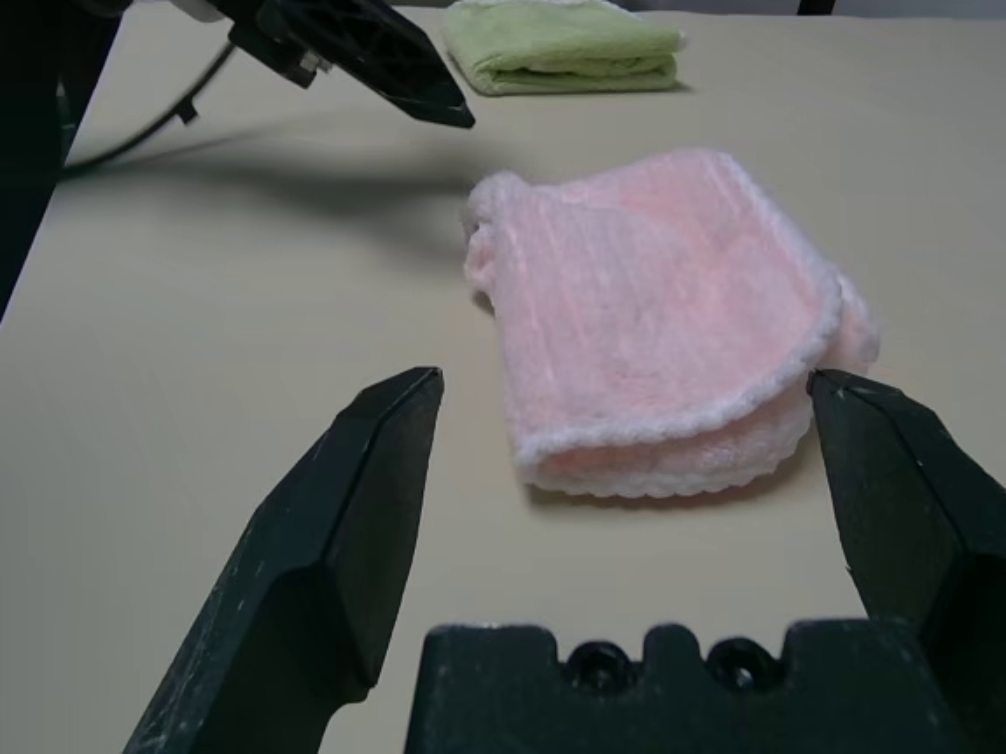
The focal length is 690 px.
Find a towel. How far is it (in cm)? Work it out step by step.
Position in the image: (658, 324)
Endpoints: (500, 346), (863, 300)
Span in the image = √((863 - 500)² + (346 - 300)²) = 366 px
Real span ≈ 13.3 cm
Depth = focal length · real span / span in the image = 690 · 13.3 / 366 = 25.1 cm
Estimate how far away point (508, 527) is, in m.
0.203
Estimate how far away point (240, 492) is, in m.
0.202
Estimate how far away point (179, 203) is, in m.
0.335
